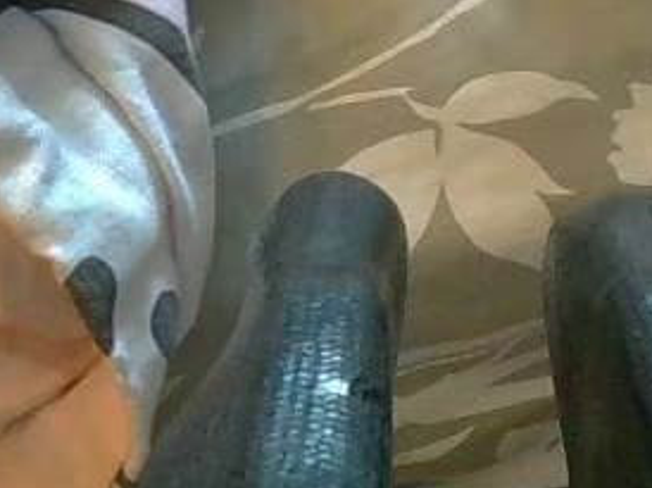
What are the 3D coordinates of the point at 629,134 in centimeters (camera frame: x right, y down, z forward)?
(8.4, -3.0, 25.9)

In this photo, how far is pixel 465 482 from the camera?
0.40 meters

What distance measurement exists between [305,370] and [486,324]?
0.24 metres

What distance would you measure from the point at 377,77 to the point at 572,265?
0.19m

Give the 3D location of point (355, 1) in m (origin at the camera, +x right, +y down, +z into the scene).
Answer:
(0.008, -0.071, 0.274)

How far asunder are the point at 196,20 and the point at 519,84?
9.7cm

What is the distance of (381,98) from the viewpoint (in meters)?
0.27

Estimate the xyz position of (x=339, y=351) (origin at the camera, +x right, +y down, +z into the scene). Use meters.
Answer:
(0.001, 0.008, 0.069)

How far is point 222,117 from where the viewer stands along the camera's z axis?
277 mm

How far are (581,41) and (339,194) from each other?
0.18 metres

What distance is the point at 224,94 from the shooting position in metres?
0.28

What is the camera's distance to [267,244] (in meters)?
0.09

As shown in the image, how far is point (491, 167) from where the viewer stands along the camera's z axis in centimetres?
26.7

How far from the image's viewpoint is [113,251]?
0.706 ft

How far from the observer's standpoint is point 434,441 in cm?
36.7

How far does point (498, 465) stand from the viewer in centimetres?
39.1
